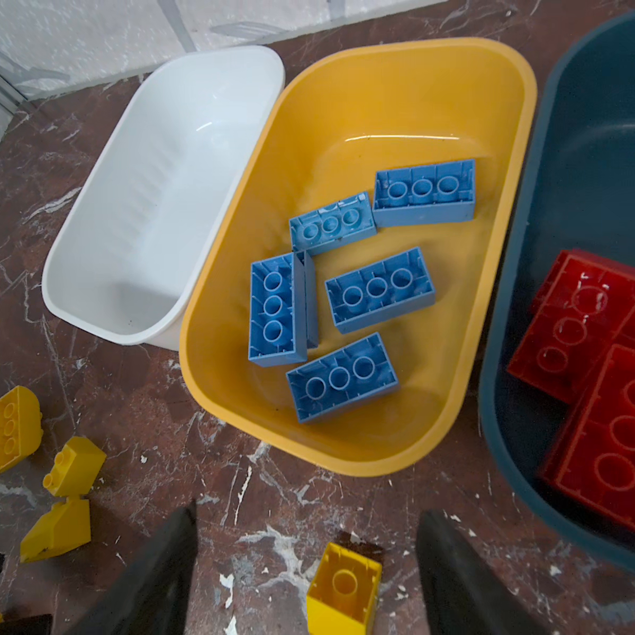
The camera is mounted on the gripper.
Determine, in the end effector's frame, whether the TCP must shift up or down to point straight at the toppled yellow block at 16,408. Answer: down
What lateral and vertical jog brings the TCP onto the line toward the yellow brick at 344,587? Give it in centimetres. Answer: right by 2.4 cm, then down by 11.4 cm
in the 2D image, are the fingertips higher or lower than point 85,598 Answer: higher
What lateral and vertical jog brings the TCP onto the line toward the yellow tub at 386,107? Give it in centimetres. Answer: right by 6.8 cm, then up by 10.0 cm
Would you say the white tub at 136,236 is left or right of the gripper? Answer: left
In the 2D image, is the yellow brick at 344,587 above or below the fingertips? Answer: below
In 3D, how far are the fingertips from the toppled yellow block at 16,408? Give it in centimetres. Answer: 34.5 cm
